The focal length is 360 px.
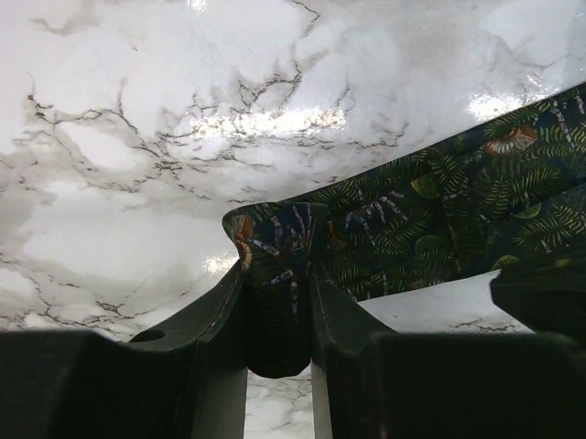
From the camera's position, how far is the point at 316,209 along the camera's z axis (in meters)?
0.129

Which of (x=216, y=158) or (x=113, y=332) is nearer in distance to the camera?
(x=216, y=158)

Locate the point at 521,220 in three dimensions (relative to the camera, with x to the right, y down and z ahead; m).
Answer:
(0.102, -0.001, 0.160)

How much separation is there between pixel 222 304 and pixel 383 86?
12.5cm

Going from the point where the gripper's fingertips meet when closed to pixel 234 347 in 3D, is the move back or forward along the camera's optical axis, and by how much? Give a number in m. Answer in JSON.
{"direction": "back", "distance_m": 0.052}

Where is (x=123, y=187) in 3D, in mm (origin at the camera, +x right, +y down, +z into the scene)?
(-93, -20, 194)

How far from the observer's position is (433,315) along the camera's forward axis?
18.1 cm

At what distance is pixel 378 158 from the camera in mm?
171

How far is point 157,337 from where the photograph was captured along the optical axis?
0.238 ft

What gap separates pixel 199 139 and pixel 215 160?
1.4 centimetres

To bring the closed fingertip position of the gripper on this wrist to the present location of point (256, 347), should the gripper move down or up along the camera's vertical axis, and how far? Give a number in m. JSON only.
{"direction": "down", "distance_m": 0.021}

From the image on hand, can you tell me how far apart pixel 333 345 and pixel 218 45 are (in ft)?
0.527

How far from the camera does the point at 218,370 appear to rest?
78 mm

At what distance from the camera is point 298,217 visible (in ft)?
0.391

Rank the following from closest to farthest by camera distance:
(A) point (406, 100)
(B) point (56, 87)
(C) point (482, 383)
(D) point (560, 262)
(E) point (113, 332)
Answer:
(C) point (482, 383)
(D) point (560, 262)
(A) point (406, 100)
(B) point (56, 87)
(E) point (113, 332)

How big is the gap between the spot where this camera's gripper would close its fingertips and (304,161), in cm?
5.8

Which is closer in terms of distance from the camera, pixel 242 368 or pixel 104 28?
pixel 242 368

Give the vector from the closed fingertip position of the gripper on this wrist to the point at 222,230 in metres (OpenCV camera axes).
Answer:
(-0.032, -0.015, 0.040)

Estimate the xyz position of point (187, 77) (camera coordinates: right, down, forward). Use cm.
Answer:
(-5.4, -7.3, 17.8)

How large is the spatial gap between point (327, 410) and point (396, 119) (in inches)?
5.50

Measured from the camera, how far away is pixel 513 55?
15.5 cm

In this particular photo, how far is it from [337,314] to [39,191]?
197 mm

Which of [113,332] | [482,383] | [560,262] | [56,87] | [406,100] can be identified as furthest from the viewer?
[113,332]

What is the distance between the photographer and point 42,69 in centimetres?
18.8

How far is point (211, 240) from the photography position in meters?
0.191

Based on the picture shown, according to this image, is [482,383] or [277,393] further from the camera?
[277,393]

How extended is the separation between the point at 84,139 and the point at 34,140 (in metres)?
0.031
